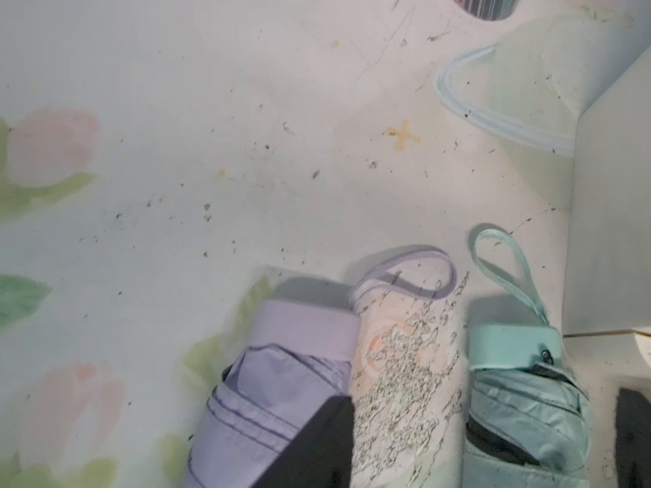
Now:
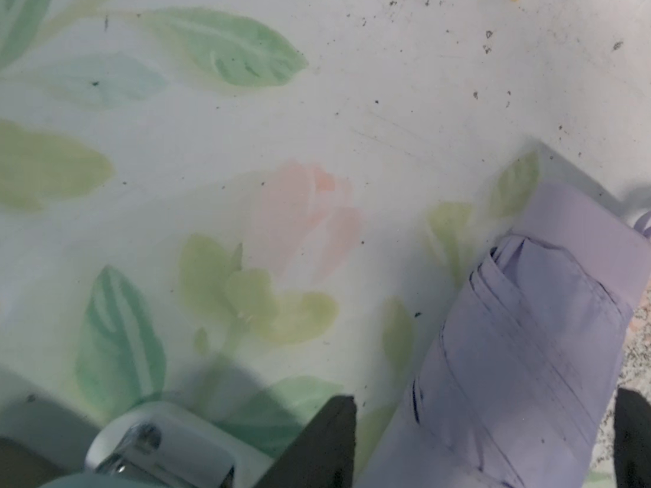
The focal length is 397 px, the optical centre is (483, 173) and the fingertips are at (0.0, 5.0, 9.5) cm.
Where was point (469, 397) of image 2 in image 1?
out of view
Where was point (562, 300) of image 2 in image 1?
[272, 382]
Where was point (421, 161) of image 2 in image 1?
[168, 321]
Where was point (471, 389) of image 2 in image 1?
[212, 481]
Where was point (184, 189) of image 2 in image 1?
out of view
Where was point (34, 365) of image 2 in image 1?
out of view
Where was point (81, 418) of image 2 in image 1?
out of view
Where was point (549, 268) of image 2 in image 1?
[263, 362]
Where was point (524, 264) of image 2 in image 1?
[244, 370]
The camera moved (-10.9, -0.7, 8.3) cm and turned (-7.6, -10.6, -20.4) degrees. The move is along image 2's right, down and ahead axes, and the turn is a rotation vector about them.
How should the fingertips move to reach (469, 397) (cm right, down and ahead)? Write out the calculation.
Same point in image 1: out of view, so can't triangulate
Estimated depth: about 11.9 cm
Right of the camera: about -0.4 cm
Down from the camera: about 6.3 cm
From the fingertips = (right, down, depth) - fingertips = (-0.4, 6.3, 11.9) - (0.0, 5.0, 9.5) = (-0.4, 1.3, 2.4) cm
Between the fingers? no
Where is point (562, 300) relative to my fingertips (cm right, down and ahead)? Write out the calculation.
Same point in image 1: (272, 382)
Lens distortion: small
Without the rotation = (272, 382) rotated by (7.6, 10.6, 20.4) degrees = (322, 243)
Disparity in x = 322 - 562 = -240 px
Pixels from centre = 322 - 483 = -161 px
Depth = (focal length * move right - pixels from centre * move ahead) / disparity = (397 * (-10.9) - (-161) * 8.3) / (-240) = (-4327.3 - (-1336.3)) / (-240) = -2991 / (-240) = 12.5 cm
Right of the camera: about 2.5 cm
Down from the camera: about 3.7 cm
From the fingertips = (right, down, depth) - fingertips = (2.5, 3.7, 12.5) - (0.0, 5.0, 9.5) = (2.5, -1.3, 3.0) cm
Between the fingers? no
